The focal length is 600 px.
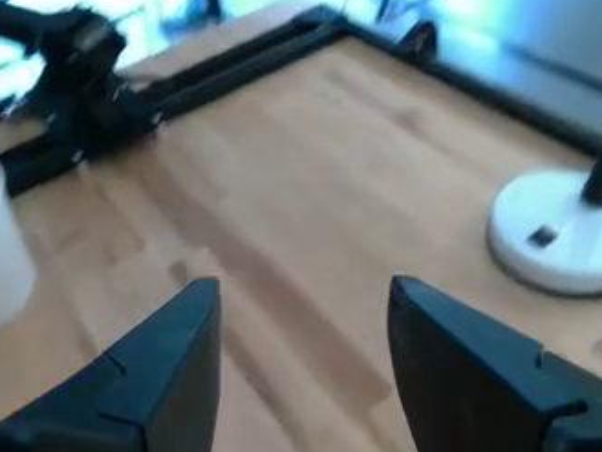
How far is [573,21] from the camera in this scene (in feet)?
8.260

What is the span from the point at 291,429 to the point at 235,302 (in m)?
0.131

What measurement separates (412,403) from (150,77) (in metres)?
0.780

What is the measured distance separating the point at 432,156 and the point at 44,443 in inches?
25.11

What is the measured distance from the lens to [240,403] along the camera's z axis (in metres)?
0.465

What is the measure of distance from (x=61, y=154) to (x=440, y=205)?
44.3 cm

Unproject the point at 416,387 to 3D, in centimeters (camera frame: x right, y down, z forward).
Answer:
(1.7, 2.5, 9.4)

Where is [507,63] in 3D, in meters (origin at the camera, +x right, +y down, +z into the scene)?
(0.799, -0.636, 2.345)

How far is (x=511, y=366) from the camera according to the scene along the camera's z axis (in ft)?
0.240

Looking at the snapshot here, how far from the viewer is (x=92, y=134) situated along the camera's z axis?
708 mm

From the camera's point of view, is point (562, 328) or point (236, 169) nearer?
point (562, 328)

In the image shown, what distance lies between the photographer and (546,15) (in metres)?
2.566

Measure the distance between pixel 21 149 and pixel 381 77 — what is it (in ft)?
1.534

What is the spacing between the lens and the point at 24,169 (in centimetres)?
67.9

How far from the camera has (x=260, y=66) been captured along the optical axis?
79.8 cm

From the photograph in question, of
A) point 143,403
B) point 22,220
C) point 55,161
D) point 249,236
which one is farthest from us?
point 55,161

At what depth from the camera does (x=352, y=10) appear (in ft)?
9.211

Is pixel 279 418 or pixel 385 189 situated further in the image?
pixel 385 189

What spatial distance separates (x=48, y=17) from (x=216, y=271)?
0.347m

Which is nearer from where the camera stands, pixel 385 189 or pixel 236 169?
pixel 385 189

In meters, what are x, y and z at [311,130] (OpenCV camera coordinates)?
(0.012, -0.113, 0.704)

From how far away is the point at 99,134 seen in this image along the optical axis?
27.93 inches

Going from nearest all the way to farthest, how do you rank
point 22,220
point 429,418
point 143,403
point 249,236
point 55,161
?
1. point 143,403
2. point 429,418
3. point 249,236
4. point 22,220
5. point 55,161
